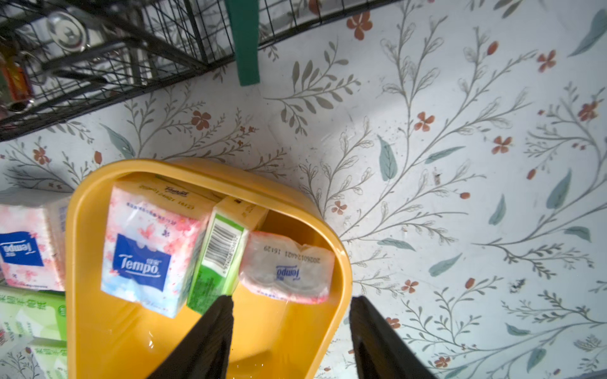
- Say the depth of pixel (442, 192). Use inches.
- ~7.0 in
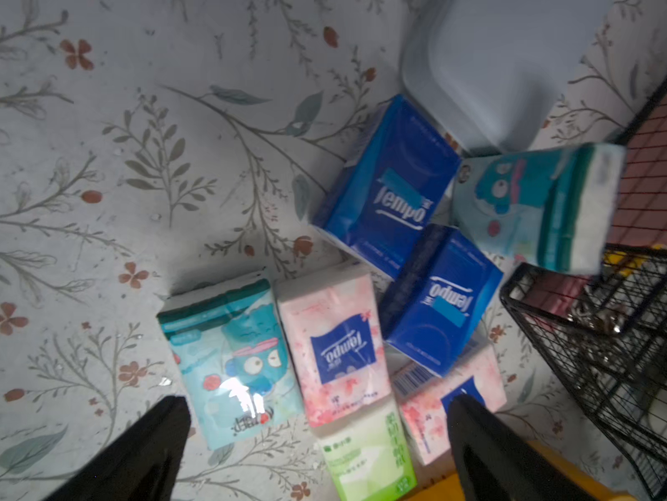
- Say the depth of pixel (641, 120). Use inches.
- ~9.5 in
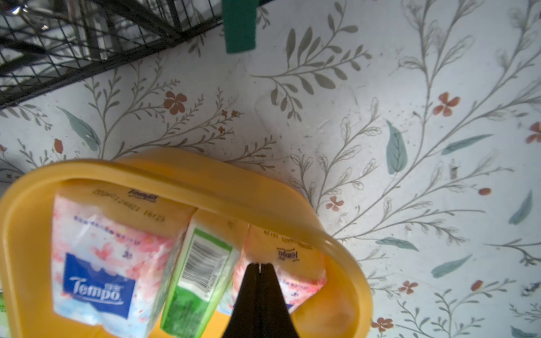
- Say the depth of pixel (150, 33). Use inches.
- ~4.3 in
